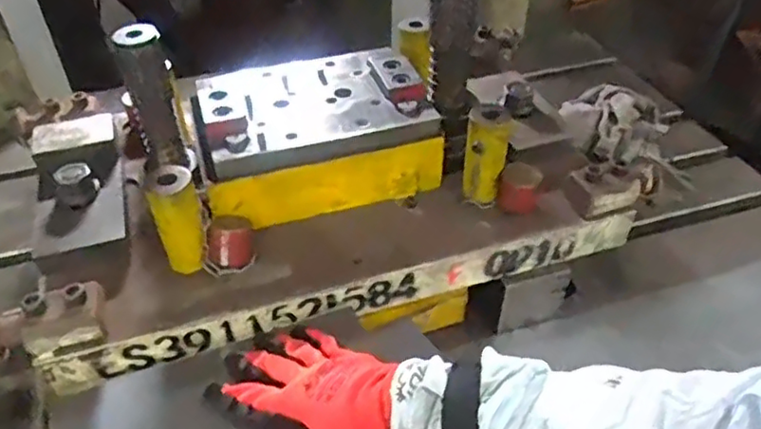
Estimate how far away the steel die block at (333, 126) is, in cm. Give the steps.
Opposite edges: (202, 158), (441, 118)
Real span ≈ 25.5 cm
Span in pixels = sqrt((441 - 202)^2 + (158 - 118)^2) = 242 px
Focal length ≈ 640 px
Depth = focal length * real span / span in pixels = 640 * 25.5 / 242 = 67.4 cm
